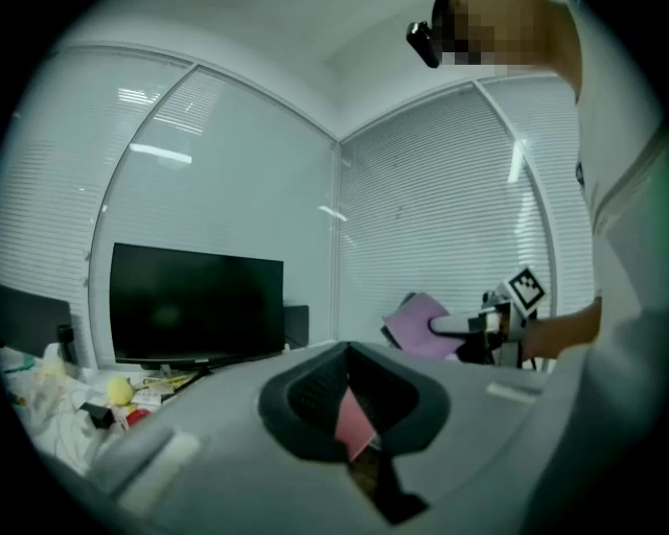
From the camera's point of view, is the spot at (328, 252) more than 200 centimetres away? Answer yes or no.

no

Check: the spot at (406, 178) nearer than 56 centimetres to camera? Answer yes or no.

no

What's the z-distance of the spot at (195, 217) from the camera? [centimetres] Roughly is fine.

54 centimetres

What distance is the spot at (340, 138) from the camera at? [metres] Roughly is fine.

1.22 metres

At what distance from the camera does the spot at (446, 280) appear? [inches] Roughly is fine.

27 inches

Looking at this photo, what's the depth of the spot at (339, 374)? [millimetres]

94 millimetres

